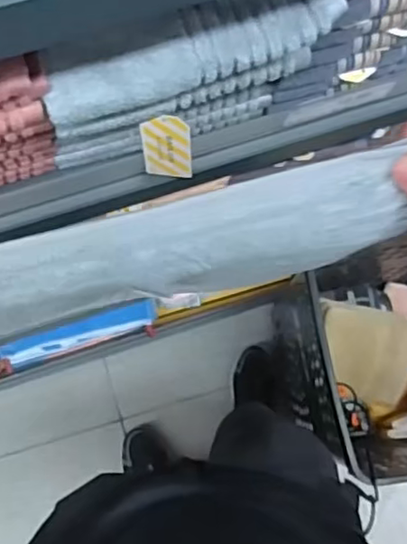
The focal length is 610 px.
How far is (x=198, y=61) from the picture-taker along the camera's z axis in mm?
388

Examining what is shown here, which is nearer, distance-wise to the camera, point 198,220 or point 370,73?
point 198,220

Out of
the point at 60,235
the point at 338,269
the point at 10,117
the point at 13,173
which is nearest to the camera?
the point at 60,235

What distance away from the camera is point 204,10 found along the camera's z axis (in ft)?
1.269

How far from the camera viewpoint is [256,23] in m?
0.391

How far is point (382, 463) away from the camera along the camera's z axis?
3.731 ft

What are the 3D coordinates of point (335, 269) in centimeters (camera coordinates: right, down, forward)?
(29.4, -0.8, 142.5)

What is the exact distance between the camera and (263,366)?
1546 mm

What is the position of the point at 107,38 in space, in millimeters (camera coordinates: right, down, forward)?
(-60, -146, 368)

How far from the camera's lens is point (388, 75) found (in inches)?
21.78

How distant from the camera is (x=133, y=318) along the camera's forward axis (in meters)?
1.273

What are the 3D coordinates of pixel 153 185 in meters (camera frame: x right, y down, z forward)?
(-0.046, -0.078, 0.543)

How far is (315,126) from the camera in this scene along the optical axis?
0.578 metres

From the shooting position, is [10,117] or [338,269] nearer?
[10,117]

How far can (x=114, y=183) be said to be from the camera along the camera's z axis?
53.9 cm

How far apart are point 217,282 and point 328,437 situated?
82.0cm

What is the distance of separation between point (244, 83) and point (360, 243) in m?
0.152

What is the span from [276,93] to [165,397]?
1.109m

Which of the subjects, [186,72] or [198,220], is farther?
[186,72]

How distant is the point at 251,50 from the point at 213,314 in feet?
3.547

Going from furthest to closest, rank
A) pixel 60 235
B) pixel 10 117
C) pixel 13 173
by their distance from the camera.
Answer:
pixel 13 173, pixel 10 117, pixel 60 235

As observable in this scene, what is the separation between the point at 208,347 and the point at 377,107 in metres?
1.010

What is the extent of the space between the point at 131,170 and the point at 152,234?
0.711 ft
